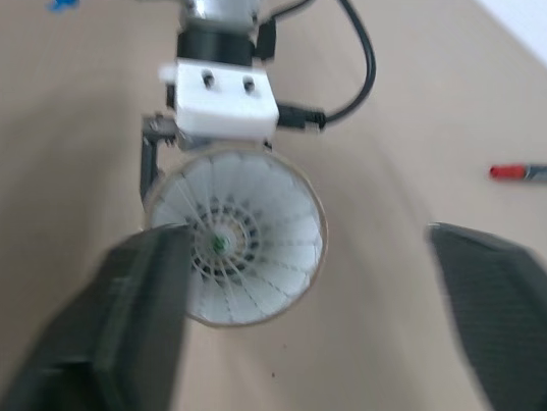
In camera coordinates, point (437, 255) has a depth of 0.103m.
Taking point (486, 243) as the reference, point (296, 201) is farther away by 0.075m.
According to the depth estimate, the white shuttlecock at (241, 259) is 0.165m from the camera.
